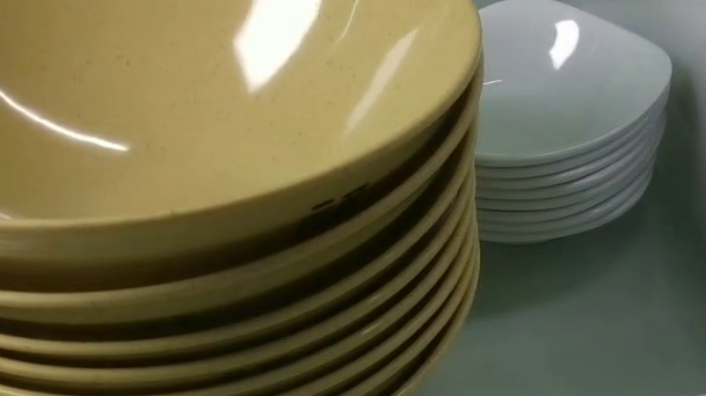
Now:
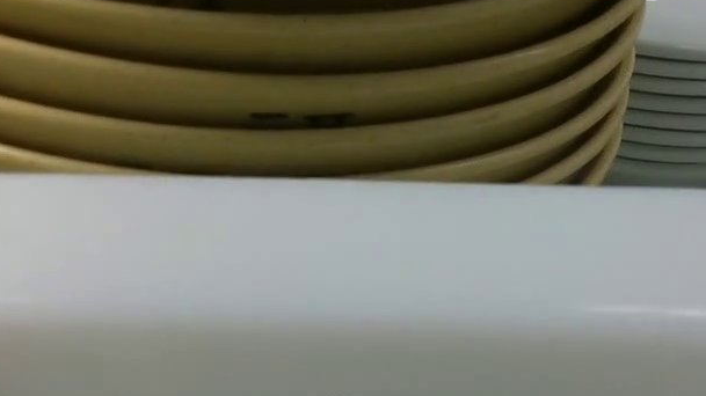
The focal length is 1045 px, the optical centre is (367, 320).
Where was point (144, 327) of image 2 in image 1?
out of view
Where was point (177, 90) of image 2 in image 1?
[178, 378]
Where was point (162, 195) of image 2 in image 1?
out of view
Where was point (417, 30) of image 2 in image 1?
[317, 307]
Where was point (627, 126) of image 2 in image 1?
[497, 209]
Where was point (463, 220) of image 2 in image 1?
out of view
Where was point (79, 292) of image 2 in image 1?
out of view
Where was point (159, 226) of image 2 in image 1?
out of view
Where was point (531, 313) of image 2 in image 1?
out of view
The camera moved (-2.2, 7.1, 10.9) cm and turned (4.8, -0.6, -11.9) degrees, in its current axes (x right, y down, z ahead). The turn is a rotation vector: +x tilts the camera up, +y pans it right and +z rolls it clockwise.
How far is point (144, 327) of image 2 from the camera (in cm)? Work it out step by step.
In image 1: out of view, so can't triangulate
Depth by eye ≈ 12.5 cm
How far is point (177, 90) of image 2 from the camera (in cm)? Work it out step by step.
In image 1: (178, 378)
Lens distortion: small
Corrected for the turn = (178, 378) rotated by (-4.8, 0.6, 11.9) degrees = (171, 426)
Disparity in y = 426 - 90 = 336 px
Pixels from centre = 426 - 320 = 106 px
Depth = (focal length * move down - pixels from centre * move ahead) / disparity = (1045 * 7.1 - 106 * 10.9) / 336 = (7419.5 - 1155.4) / 336 = 6264.1 / 336 = 18.6 cm
